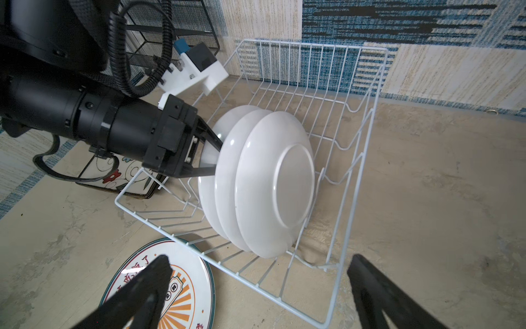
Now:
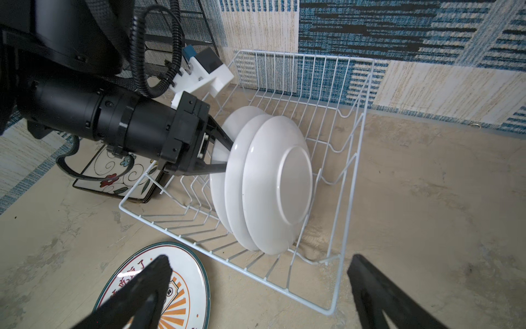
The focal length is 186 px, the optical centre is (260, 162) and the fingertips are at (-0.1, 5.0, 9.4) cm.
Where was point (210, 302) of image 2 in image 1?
[215, 297]
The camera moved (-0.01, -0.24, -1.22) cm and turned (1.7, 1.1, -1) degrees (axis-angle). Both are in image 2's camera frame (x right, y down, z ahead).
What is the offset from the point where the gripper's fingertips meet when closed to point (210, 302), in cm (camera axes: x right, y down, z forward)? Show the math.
In image 1: (215, 297)
Lens distortion: small
Corrected for the turn = (215, 297) rotated by (-1.7, -1.1, 1) degrees = (208, 305)
Parallax in y = 305 - 302 = 3 px, too small to triangulate
Depth by eye ≈ 28.4 cm
Right of the camera ≈ -7.7 cm
Down from the camera ≈ 20.2 cm
From the fingertips = (right, down, depth) - fingertips = (-7.7, 20.2, 28.4) - (-0.1, 5.0, 9.4) = (-7.6, 15.2, 19.0) cm
Would the fingertips close on that exact spot? no
